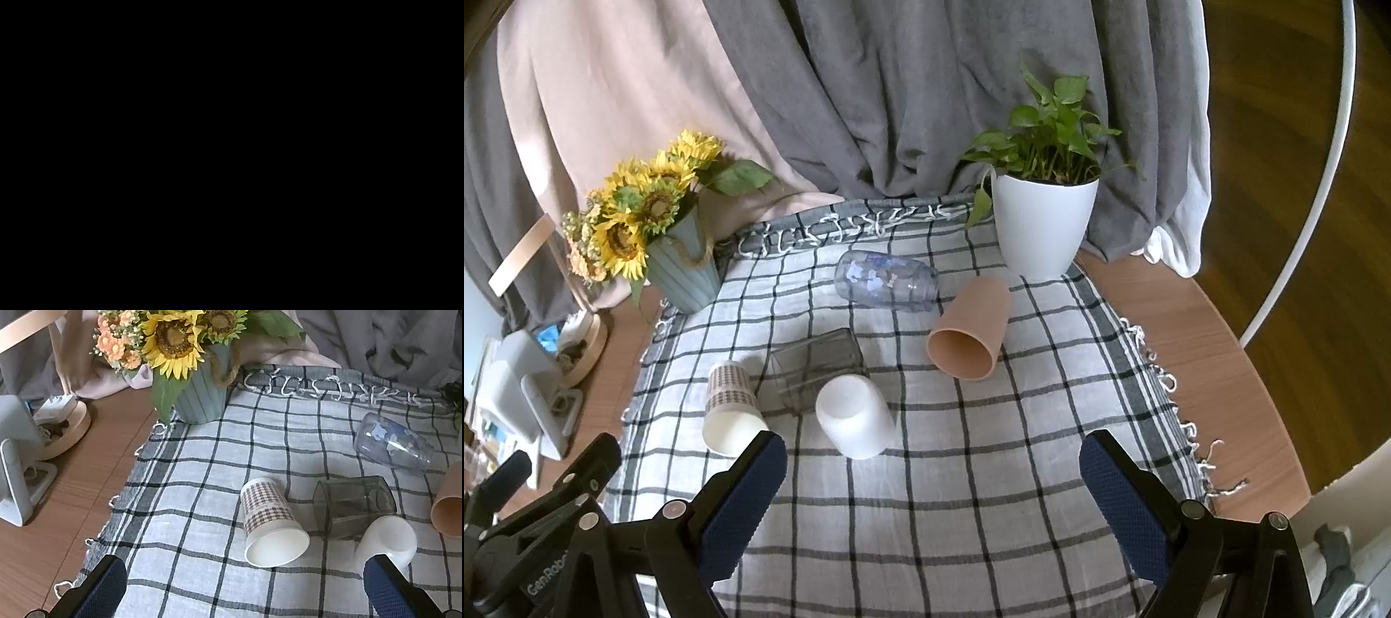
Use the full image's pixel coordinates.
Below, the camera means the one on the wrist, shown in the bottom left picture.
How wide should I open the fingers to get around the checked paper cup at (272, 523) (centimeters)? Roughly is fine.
6 centimeters.
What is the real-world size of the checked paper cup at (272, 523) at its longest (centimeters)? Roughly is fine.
11 centimeters.
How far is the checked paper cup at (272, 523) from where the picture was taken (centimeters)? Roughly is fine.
30 centimeters.
